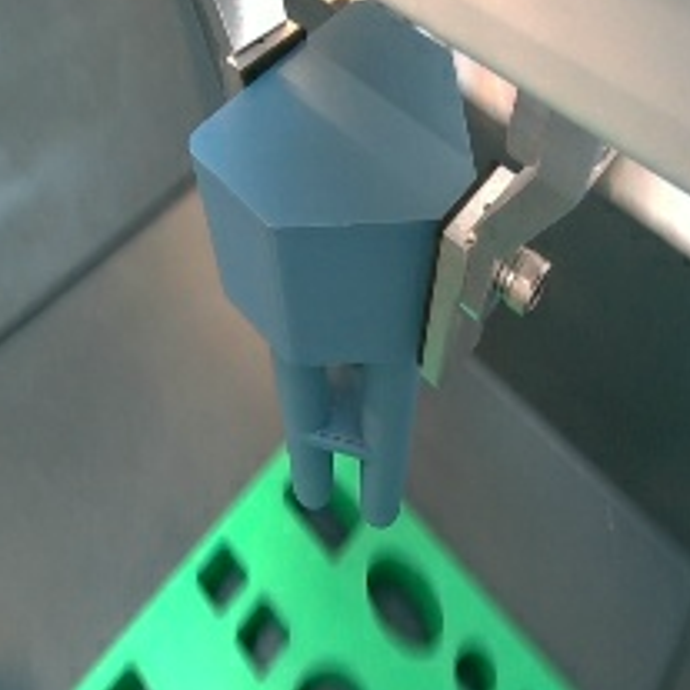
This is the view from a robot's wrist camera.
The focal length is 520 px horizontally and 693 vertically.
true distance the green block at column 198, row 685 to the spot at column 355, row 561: 0.112 metres.
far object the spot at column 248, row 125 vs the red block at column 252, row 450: Not in the image.
